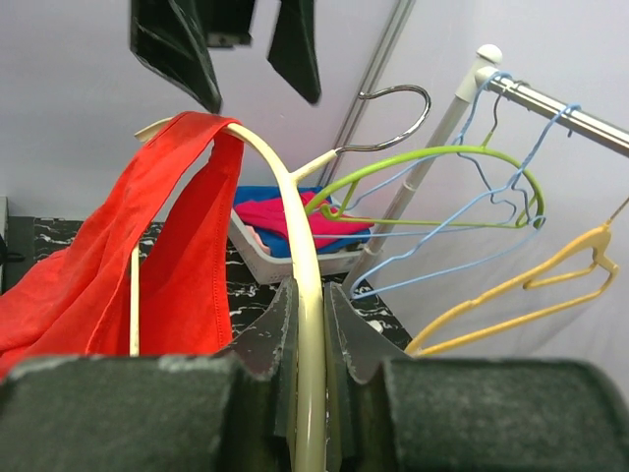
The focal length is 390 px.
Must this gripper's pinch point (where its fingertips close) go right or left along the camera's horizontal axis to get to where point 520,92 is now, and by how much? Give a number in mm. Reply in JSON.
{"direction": "right", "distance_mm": 224}

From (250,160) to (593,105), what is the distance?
69.6 centimetres

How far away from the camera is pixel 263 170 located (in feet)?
3.244

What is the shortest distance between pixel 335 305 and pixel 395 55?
930 mm

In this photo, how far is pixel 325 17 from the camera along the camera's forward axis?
32.32 inches

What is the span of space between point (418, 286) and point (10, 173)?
33.74 inches

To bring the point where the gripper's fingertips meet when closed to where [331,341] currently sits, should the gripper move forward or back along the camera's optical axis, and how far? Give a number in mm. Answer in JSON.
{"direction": "back", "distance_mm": 53}

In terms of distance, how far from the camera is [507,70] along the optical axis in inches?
27.26

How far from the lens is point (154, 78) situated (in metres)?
0.737

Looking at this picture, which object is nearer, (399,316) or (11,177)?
(11,177)

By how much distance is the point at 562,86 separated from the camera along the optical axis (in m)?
0.620

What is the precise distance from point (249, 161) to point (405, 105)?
395 mm

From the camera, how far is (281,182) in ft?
0.614

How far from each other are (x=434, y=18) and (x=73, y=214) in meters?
0.882

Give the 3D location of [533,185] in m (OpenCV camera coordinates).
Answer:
(0.329, -0.084, 0.585)

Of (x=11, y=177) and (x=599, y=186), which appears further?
(x=11, y=177)

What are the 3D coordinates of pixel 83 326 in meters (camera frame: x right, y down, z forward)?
(-0.160, 0.059, 0.259)

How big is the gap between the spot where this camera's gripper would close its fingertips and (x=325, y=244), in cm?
66.9

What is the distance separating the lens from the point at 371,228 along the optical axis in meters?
0.922

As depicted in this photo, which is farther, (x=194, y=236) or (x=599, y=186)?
(x=599, y=186)

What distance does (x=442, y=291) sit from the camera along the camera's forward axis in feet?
2.678

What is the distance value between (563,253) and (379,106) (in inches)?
27.13

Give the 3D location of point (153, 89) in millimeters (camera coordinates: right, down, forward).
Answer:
(-323, -295, 750)

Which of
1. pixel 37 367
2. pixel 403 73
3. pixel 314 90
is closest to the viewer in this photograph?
pixel 37 367

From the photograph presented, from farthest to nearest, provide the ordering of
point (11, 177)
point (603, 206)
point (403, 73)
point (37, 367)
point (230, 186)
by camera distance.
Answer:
point (403, 73), point (11, 177), point (603, 206), point (230, 186), point (37, 367)

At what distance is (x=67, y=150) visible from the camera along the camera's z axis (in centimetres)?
74.6

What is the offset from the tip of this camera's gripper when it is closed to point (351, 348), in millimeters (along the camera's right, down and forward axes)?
(9, 4, -66)
